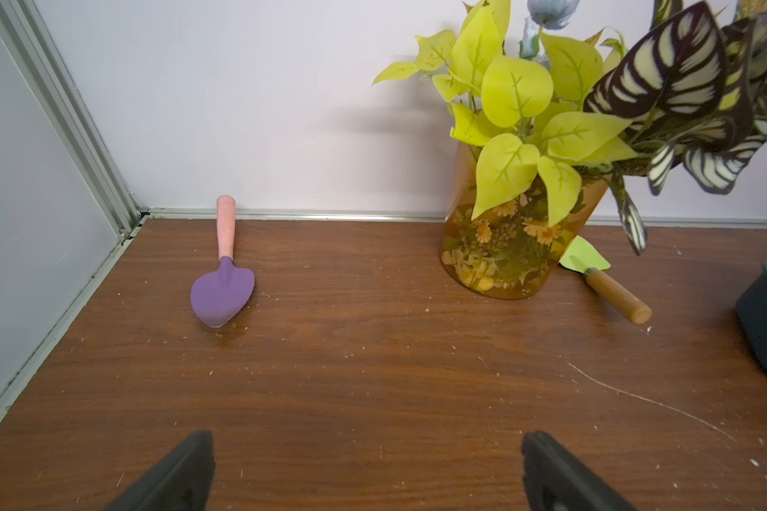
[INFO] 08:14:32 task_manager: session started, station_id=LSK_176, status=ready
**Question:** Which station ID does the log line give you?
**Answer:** LSK_176

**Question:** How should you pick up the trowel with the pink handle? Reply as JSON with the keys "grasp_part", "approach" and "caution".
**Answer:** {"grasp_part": "the pink handle", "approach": "come down from above and close the fingers across the narrow width of the handle", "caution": "lift gently and avoid scraping against the wall behind it"}

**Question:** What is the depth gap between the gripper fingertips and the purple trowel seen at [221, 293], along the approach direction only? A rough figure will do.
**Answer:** 253 mm

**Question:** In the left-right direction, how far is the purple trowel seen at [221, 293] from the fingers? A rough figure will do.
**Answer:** left 167 mm

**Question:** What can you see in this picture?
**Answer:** A wooden surface against a pale wall holds two small hand trowels and an amber, flower-patterned vase of yellow-green and dark striped leaves, with a dark object partly in view at the right edge.

